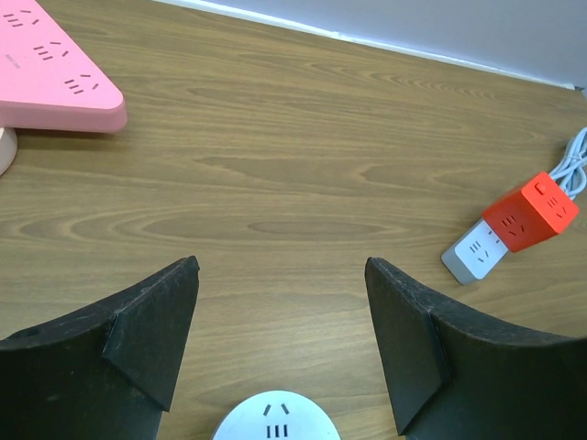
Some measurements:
Set the gripper width for the small adapter at pixel 480,249: how wide is it? Answer: The small adapter at pixel 480,249: about 0.047 m.
what is distance between the pink triangular power strip at pixel 53,89 and the small adapter at pixel 480,249 Answer: Roughly 0.439 m.
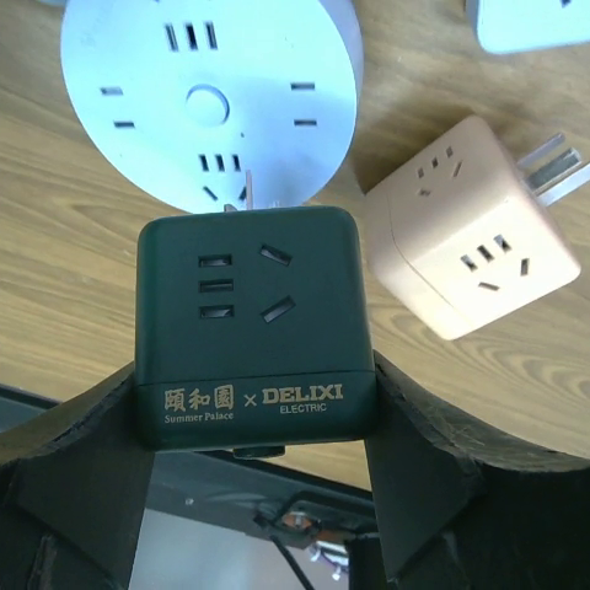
Set the gripper width for the dark green cube adapter at pixel 253,349: how wide is it? Answer: The dark green cube adapter at pixel 253,349: about 0.054 m.
what is distance between the beige cube adapter at pixel 466,245 and the round white socket hub at pixel 196,92 Answer: Roughly 0.104 m.
